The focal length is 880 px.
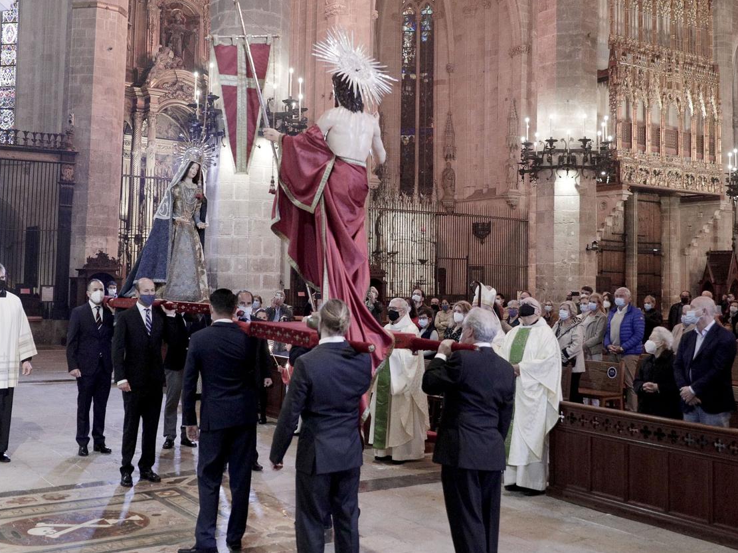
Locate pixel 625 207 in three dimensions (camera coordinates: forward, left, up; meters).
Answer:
(24.30, -7.10, 1.93)

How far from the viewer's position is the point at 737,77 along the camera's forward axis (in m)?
26.1

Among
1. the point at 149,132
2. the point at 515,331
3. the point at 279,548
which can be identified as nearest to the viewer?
the point at 279,548

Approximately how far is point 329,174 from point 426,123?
21512 mm

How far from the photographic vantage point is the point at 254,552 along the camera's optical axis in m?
5.55

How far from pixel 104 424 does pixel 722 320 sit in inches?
427

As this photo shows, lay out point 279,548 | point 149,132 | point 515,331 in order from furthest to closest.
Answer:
point 149,132 → point 515,331 → point 279,548

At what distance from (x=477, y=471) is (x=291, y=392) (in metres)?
1.13

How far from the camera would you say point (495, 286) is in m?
23.4

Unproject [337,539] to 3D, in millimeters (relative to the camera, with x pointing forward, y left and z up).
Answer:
(4624, 163, -1360)

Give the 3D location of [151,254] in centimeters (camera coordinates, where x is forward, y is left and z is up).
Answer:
(779, 195, 20)

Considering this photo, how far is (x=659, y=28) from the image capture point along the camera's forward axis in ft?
76.2

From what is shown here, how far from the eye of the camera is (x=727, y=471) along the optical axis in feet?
20.1

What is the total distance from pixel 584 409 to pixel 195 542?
3.35 meters

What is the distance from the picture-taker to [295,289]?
18227mm

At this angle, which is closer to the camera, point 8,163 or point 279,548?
point 279,548

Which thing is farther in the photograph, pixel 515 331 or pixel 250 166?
pixel 250 166

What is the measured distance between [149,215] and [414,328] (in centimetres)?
1293

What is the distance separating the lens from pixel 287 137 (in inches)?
209

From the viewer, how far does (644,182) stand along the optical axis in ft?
71.9

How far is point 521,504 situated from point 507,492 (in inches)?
15.3

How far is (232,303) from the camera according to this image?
5.51 meters

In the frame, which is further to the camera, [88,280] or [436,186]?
[436,186]
